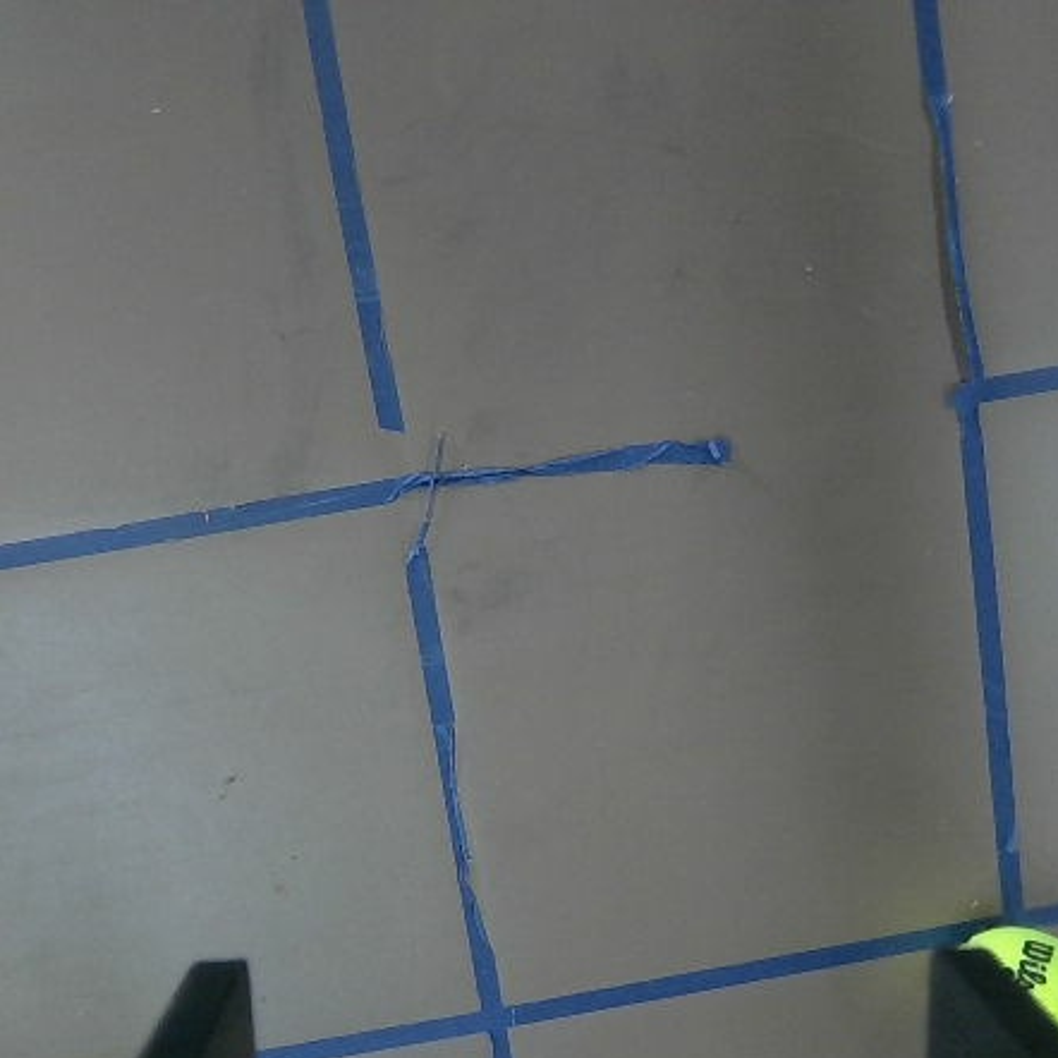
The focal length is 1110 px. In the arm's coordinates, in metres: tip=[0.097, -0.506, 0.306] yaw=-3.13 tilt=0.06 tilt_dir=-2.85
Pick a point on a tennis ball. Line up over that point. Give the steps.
Tennis ball: at (1040, 958)
Going straight down, the gripper lands at: (492, 653)
Error right in the picture: about 0.219 m
Error up in the picture: about -0.129 m
Picture right, in the arm's axes = (cos(yaw), sin(yaw)) = (cos(-3.13), sin(-3.13)) = (-1.000, -0.012)
Picture up, in the arm's axes = (-sin(yaw), cos(yaw)) = (0.012, -1.000)
Move = error right * picture right + error up * picture up = 0.219 * (-1.000, -0.012) + (-0.129) * (0.012, -1.000) = (-0.221, 0.126) m
New position = tip + move = (0.097, -0.506) + (-0.221, 0.126) = (-0.124, -0.380) m
Distance to move = sqrt((-0.221)^2 + 0.126^2) = 0.254 m
Lined up already (within 0.02 m)? 0.254 >= 0.02, so no
